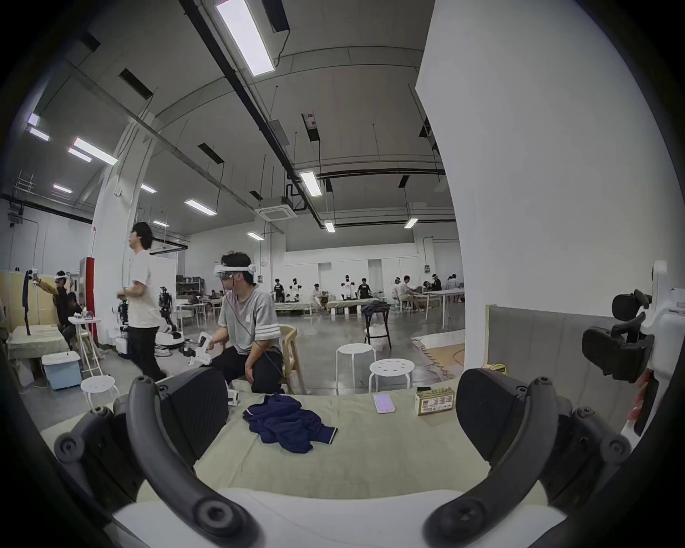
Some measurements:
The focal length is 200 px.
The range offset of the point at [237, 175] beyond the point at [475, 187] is 5.2 meters.
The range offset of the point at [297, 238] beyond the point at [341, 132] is 4.0 meters.
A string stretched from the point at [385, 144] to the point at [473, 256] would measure 5.8 meters.
